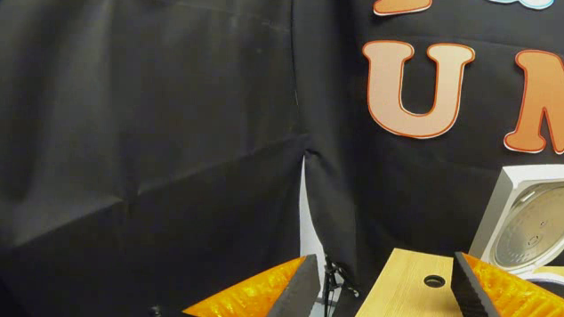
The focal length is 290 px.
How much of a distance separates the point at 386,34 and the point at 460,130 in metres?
0.39

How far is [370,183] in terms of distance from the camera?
92.9cm

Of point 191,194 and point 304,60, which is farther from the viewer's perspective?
point 304,60

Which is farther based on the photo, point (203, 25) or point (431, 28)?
point (431, 28)

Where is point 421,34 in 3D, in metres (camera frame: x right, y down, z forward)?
(0.363, -0.400, 0.652)

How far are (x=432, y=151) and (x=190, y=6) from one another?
77.2cm

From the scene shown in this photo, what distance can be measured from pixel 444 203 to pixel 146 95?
0.83m

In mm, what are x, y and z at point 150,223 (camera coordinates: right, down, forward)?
(-265, 137, 501)

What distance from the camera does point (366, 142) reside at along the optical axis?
0.89 metres

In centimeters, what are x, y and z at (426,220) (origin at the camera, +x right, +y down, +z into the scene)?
(44.3, 23.2, 79.6)

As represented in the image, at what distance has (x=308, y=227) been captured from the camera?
42.46 inches

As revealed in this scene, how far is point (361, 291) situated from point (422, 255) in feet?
1.70

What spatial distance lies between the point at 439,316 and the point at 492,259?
0.25 meters

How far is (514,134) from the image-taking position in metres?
0.55

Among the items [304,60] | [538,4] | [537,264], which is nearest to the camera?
[537,264]

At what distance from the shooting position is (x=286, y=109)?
888mm

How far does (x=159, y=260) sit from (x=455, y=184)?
792 millimetres

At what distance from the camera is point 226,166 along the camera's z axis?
2.208ft

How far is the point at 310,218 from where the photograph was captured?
1.07 meters

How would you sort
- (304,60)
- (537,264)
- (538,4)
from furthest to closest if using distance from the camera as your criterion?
(304,60), (538,4), (537,264)

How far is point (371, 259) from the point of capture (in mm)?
1035

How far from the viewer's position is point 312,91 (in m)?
0.91

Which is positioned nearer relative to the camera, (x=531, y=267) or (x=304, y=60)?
(x=531, y=267)
